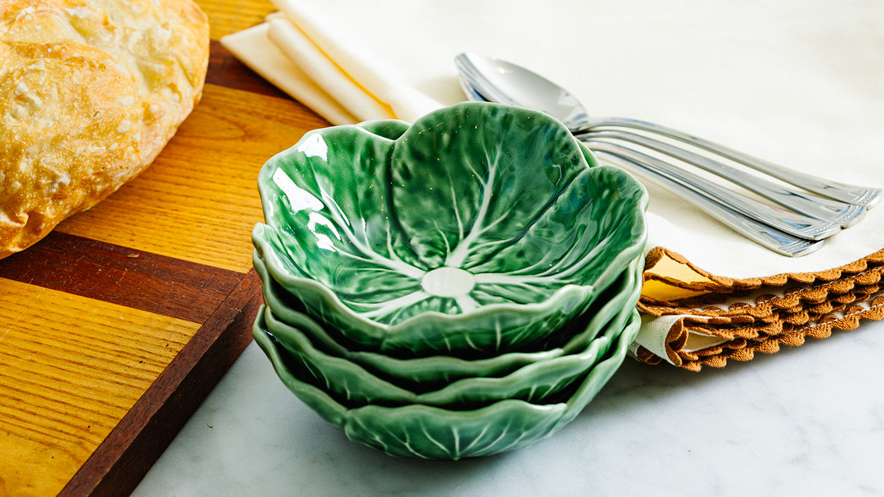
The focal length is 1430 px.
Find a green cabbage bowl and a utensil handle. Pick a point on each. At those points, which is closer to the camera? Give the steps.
Green cabbage bowl: at (447, 230), depth: about 43.8 cm
Utensil handle: at (750, 161), depth: about 48.6 cm
Compare the depths: 43.8 < 48.6
Closer to the camera: green cabbage bowl
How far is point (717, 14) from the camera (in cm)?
60.0
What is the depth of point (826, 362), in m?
0.451
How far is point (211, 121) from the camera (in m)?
0.560
